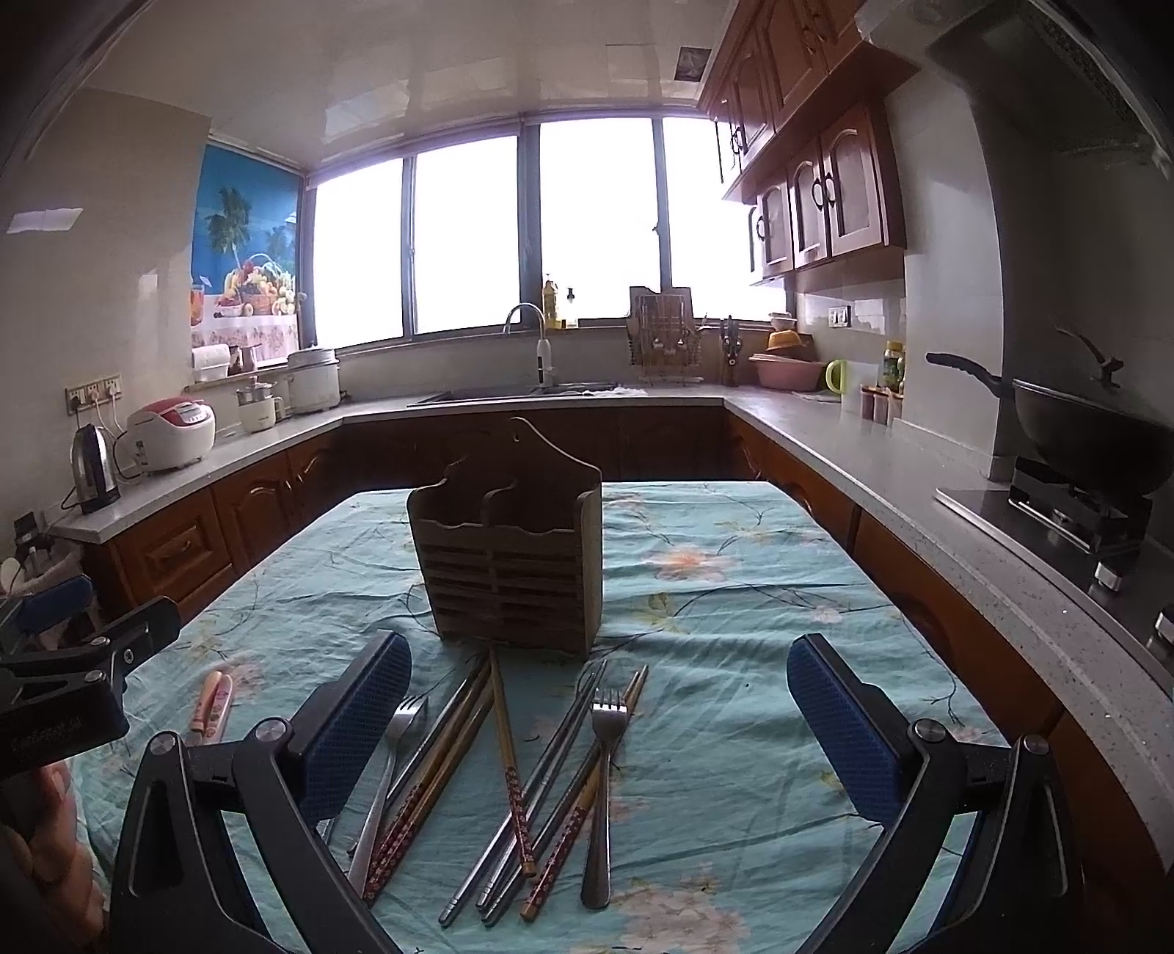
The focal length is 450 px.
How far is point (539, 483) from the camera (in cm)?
37.3
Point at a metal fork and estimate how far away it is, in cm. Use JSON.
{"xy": [609, 713], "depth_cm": 27.6}
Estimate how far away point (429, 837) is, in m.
0.19
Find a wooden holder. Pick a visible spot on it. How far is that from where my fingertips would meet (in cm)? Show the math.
Where the fingertips would meet: pixel (600, 627), depth ~ 12.9 cm
Wooden holder: pixel (507, 534), depth ~ 32.7 cm
Ahead = object depth - fingertip depth = 32.7 - 12.9 = 19.8 cm
Right of the fingertips ~ -6.6 cm
Down from the fingertips ~ -1.3 cm
Distance = sqrt(ahead**2 + right**2 + down**2) = sqrt(19.8**2 + (-6.6)**2 + (-1.3)**2) = 20.9 cm
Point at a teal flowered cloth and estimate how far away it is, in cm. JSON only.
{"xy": [739, 836], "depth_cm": 19.0}
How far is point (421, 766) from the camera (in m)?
0.24
